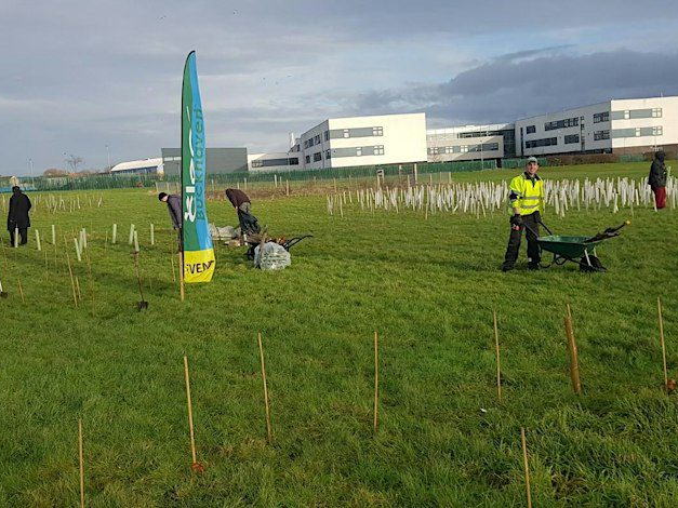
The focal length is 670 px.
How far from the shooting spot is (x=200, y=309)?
28.7 feet

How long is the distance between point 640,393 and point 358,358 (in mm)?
2408

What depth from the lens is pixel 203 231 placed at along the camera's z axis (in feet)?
31.0

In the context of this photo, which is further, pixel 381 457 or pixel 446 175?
pixel 446 175

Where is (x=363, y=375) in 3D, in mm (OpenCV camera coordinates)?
(212, 1041, 5708)

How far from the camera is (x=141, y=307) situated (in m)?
8.85

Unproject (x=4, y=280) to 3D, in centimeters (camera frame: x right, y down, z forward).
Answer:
(-594, 47, 1173)

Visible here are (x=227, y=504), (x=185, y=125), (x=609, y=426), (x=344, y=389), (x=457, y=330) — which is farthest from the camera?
(x=185, y=125)

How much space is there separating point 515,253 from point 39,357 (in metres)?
6.75

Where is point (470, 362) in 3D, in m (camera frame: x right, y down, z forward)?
(1.16, 0.95, 5.87)

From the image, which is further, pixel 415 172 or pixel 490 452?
pixel 415 172

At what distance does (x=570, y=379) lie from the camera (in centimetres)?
529

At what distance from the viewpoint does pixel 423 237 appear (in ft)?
50.1

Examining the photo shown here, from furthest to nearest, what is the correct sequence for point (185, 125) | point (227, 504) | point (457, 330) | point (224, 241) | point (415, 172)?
1. point (415, 172)
2. point (224, 241)
3. point (185, 125)
4. point (457, 330)
5. point (227, 504)

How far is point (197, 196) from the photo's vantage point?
366 inches

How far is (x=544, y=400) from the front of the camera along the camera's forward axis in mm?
4916

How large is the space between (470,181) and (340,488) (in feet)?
125

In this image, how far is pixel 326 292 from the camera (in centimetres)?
940

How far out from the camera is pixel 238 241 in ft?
48.0

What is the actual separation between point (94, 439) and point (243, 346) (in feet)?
7.79

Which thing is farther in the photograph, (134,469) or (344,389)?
(344,389)

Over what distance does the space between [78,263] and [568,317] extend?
36.4ft

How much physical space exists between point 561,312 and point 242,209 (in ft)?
27.2
